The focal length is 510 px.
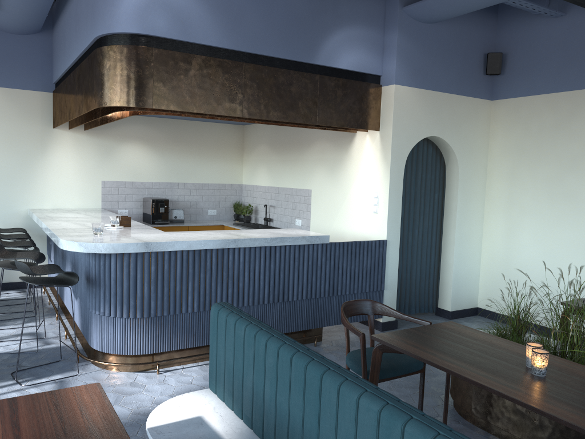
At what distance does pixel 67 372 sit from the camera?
417 cm

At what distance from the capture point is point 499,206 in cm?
614

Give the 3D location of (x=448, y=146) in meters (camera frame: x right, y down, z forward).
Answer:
(1.82, -0.86, 5.94)

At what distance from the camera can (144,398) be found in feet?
12.3

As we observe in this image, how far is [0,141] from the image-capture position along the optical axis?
21.8 feet

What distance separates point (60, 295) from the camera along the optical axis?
5.95m

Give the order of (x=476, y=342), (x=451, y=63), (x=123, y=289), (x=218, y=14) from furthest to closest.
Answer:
(x=451, y=63), (x=218, y=14), (x=123, y=289), (x=476, y=342)

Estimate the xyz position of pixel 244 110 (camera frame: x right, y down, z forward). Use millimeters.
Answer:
(-444, -1013, 4716)

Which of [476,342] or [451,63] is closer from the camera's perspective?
[476,342]

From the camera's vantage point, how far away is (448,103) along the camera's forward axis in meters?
5.82

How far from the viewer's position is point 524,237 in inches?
231

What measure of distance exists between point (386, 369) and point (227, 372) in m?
1.12

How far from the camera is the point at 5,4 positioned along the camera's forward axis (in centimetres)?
543

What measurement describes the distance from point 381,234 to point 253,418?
137 inches

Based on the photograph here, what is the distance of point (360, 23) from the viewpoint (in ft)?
17.4

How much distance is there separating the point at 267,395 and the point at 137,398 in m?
1.87

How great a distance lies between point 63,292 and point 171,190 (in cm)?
258

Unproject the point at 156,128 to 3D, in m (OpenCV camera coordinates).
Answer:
(-2.07, -1.37, 7.69)

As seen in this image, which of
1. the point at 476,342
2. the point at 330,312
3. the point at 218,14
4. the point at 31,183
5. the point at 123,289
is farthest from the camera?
the point at 31,183

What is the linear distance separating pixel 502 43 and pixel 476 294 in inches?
121

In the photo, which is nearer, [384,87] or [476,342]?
[476,342]

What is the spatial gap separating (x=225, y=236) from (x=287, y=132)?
3004 millimetres

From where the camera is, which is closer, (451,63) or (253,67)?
(253,67)
